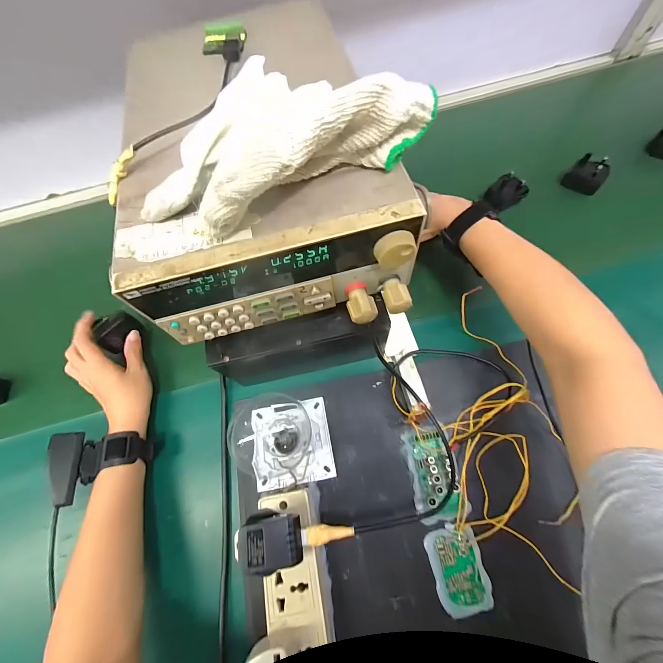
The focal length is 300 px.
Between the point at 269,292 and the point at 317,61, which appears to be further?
the point at 317,61

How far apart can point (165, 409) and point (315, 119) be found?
0.36 m

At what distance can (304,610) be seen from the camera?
0.27 m

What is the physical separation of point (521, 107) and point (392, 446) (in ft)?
2.06

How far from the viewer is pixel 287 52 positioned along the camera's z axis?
1.058 feet

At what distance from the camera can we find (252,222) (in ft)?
0.69

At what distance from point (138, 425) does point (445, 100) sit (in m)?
0.80

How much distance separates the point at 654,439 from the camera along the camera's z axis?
196mm

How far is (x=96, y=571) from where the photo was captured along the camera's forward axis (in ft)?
0.85

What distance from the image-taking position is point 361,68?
670 mm

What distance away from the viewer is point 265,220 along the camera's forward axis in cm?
21.2

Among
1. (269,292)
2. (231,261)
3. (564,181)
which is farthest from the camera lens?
(564,181)

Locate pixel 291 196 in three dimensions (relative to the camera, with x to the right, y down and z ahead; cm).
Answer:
(-2.9, -9.7, 21.9)

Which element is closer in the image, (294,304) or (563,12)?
(294,304)

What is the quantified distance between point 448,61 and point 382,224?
660 mm

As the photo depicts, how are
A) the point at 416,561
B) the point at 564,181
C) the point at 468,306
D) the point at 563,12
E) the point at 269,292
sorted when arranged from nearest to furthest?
the point at 269,292 < the point at 416,561 < the point at 468,306 < the point at 564,181 < the point at 563,12

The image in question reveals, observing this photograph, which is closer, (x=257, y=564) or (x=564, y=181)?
(x=257, y=564)

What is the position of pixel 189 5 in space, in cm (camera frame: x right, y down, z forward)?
(-27.1, -62.1, 57.9)

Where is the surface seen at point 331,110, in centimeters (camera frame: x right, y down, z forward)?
(0.0, -12.3, 16.9)

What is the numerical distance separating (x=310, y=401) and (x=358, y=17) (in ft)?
2.52

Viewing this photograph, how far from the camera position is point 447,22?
1.912 ft

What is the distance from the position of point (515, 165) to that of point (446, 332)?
0.42m

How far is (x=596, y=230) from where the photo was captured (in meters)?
0.46
